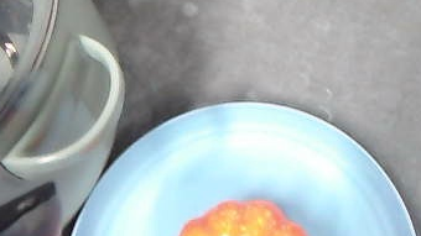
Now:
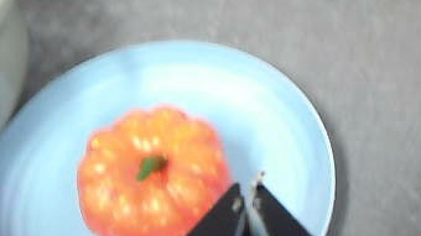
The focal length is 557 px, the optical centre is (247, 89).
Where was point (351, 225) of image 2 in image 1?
out of view
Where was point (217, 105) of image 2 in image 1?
[304, 174]
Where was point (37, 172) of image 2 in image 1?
[123, 224]
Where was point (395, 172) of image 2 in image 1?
out of view
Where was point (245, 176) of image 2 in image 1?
out of view
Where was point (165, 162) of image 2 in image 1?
out of view
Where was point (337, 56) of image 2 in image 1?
out of view
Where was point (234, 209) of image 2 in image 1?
on the gripper
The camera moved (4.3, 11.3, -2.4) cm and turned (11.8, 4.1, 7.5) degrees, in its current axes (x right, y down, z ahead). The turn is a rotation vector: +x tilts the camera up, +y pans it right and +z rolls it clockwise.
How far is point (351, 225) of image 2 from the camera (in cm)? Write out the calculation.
Match in image 1: out of view, so can't triangulate
Depth by eye ≈ 31.4 cm
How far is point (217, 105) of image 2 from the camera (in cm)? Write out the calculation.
Match in image 1: (304, 174)
Lens distortion: small
With the camera's turn undone = (304, 174) rotated by (-11.8, -4.1, -7.5) degrees = (285, 290)
Shift in y = 290 - 105 = 185 px
Pixels from centre = 290 - 89 = 201 px
Depth = (focal length · move down - pixels from centre · move ahead) / shift = (557 · 11.3 - 201 · (-2.4)) / 185 = (6294.1 - (-482.4)) / 185 = 6776.5 / 185 = 36.6 cm
